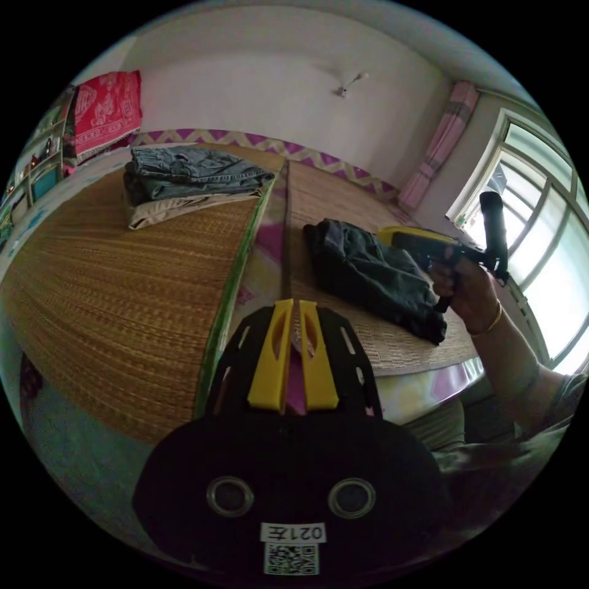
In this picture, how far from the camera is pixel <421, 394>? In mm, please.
335 millimetres.
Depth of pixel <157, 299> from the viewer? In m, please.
0.249 metres.
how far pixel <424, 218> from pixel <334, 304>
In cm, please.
229.2 centimetres.
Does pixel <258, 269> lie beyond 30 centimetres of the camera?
Yep.
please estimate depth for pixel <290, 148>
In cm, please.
167.0 centimetres.
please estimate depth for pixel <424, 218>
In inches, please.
68.2 inches.
